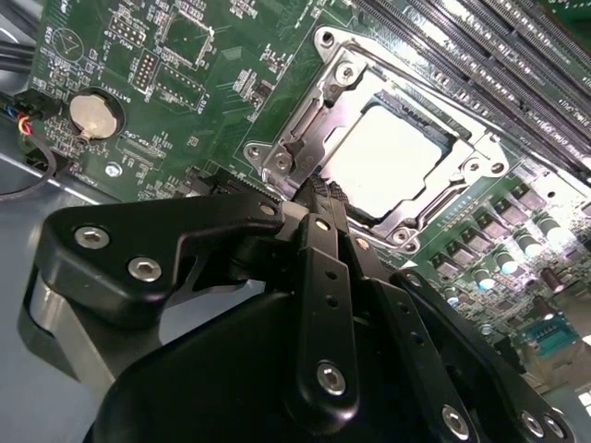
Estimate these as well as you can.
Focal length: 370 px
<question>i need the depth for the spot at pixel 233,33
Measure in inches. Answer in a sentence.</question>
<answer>The spot at pixel 233,33 has a depth from the camera of 5.5 inches.</answer>
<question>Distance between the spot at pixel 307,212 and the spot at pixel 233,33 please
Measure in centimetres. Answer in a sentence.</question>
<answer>The vector from the spot at pixel 307,212 to the spot at pixel 233,33 has a length of 7.4 centimetres.</answer>
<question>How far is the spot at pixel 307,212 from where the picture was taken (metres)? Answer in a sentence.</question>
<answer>The camera sees the spot at pixel 307,212 at a depth of 0.135 metres.</answer>
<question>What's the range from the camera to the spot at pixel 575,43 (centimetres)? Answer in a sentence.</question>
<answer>The estimated depth of the spot at pixel 575,43 from the camera is 13.0 centimetres.</answer>
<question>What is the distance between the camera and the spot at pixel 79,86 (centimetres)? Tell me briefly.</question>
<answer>The spot at pixel 79,86 sits 15.4 centimetres from the camera.</answer>
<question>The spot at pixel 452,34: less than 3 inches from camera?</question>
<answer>no</answer>
